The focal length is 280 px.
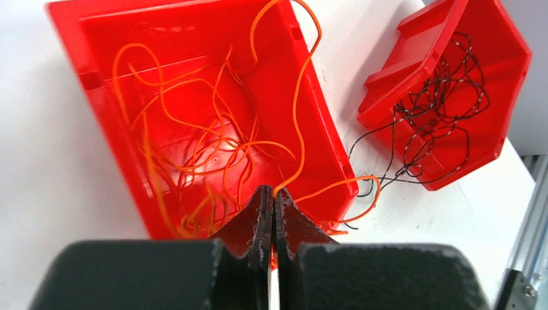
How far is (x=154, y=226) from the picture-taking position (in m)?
0.126

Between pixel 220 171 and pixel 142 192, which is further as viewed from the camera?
pixel 220 171

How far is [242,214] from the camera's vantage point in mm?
101

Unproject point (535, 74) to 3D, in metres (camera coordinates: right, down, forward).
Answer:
(0.352, -0.113, 0.379)

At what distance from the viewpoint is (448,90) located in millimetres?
323

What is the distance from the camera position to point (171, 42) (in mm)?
172

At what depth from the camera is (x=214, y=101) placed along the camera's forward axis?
216 millimetres

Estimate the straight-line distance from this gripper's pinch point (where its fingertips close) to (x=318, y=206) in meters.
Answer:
0.056

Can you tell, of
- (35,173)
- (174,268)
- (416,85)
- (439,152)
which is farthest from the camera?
(439,152)

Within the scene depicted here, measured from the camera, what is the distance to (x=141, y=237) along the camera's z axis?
193 mm

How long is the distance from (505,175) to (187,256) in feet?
1.663

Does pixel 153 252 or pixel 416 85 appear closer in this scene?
pixel 153 252

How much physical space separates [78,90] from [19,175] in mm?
62

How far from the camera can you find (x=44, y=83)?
174 mm

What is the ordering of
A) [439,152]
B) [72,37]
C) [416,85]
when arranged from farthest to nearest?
[439,152] → [416,85] → [72,37]

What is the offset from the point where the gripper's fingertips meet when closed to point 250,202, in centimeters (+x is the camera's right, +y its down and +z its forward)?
(-1.0, 0.0, -3.3)

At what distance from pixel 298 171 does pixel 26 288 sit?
0.591 feet

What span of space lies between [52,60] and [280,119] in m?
0.152

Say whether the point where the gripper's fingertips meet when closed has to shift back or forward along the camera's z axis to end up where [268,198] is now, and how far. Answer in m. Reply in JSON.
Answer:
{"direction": "back", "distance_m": 0.031}

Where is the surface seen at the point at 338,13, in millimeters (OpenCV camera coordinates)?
(62, -146, 284)

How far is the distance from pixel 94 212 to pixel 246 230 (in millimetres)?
148

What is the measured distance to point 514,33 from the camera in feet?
0.907

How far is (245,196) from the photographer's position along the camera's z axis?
0.226 metres

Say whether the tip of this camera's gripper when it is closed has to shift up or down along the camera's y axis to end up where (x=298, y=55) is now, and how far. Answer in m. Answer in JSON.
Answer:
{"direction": "up", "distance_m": 0.081}

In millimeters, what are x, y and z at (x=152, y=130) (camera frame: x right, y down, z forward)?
(-89, -19, 198)

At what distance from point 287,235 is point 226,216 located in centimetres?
14.0

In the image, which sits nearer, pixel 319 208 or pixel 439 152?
pixel 319 208
